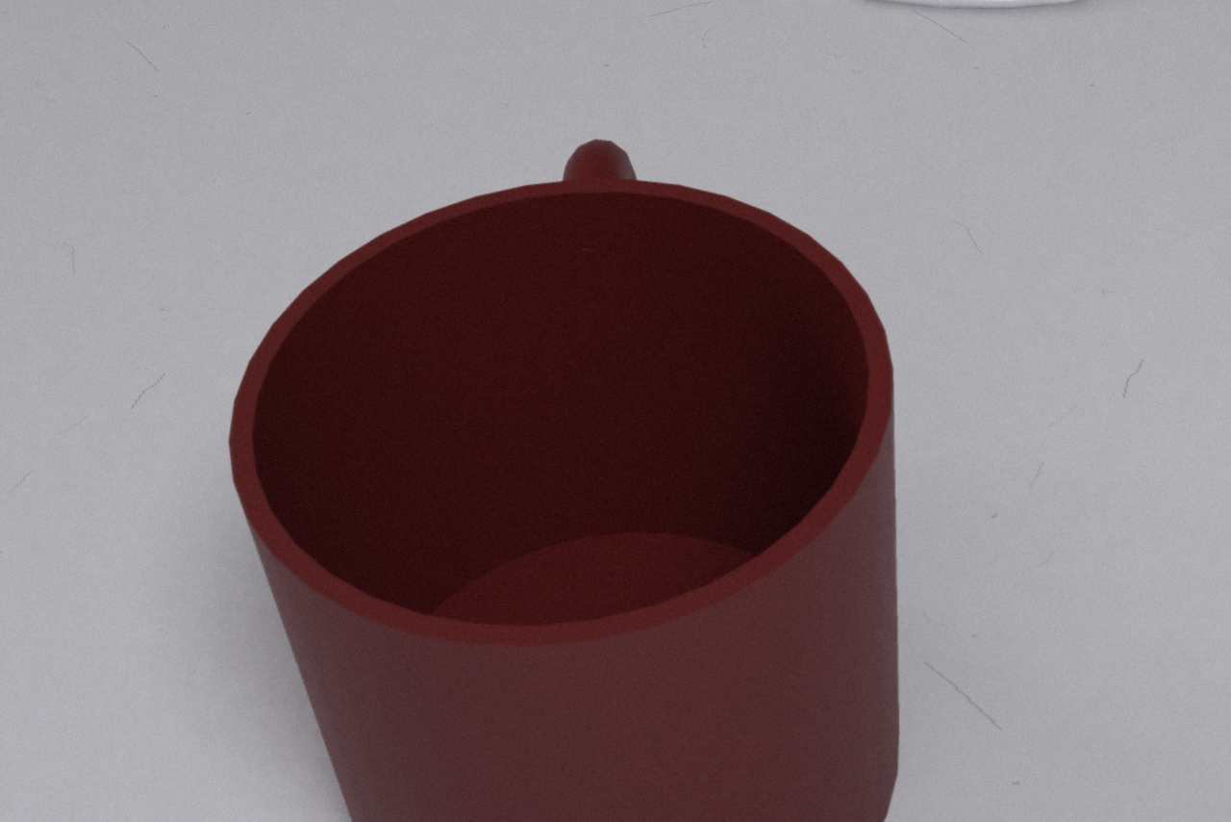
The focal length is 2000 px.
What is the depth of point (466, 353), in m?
0.30
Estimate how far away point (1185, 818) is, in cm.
28.8
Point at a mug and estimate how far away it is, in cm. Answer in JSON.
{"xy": [585, 486], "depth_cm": 32.6}
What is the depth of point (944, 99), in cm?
41.6
